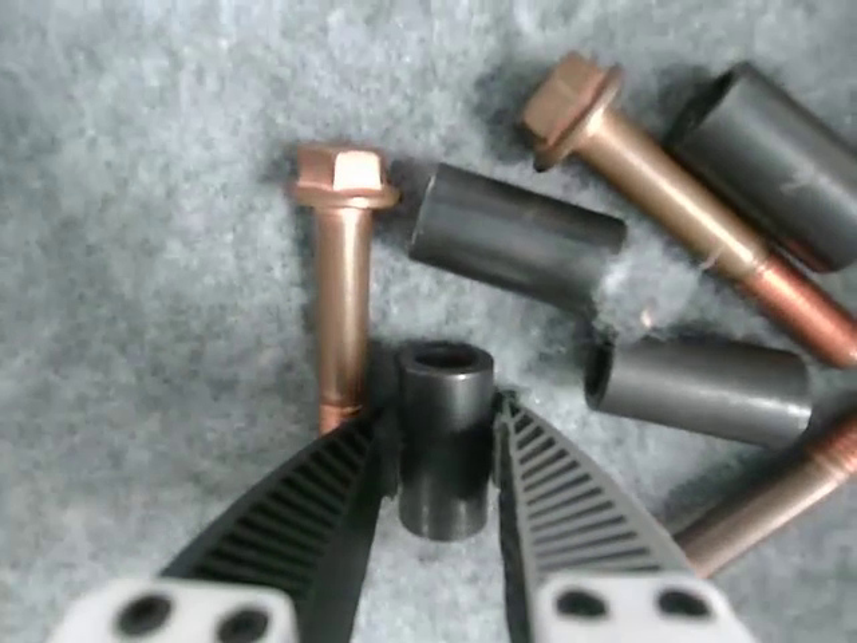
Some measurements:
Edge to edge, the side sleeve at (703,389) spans seventeen millimetres.
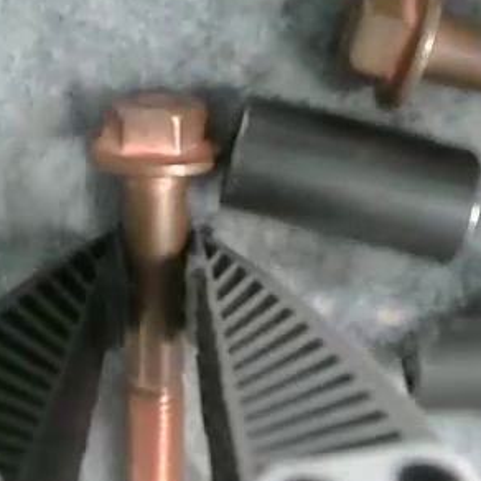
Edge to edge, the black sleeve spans seventeen millimetres.
